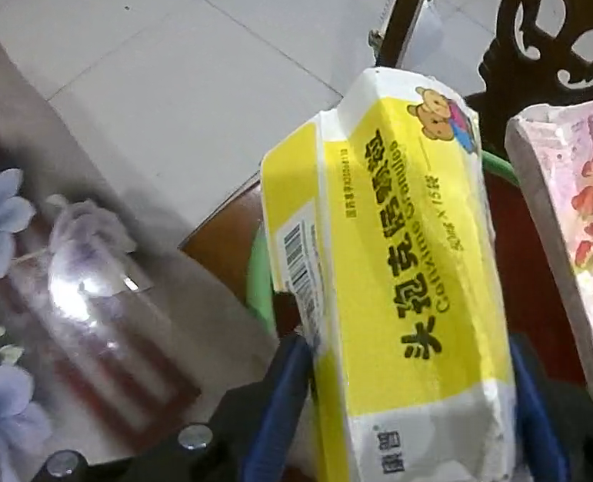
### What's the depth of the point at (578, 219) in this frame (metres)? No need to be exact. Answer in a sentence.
The distance between the lens and the point at (578, 219) is 0.17 m.

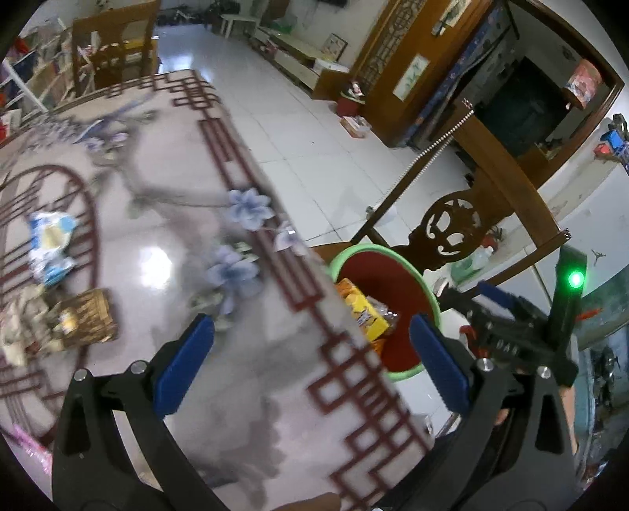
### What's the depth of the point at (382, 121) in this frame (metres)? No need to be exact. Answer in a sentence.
The distance between the lens and the point at (382, 121) is 2.05 m.

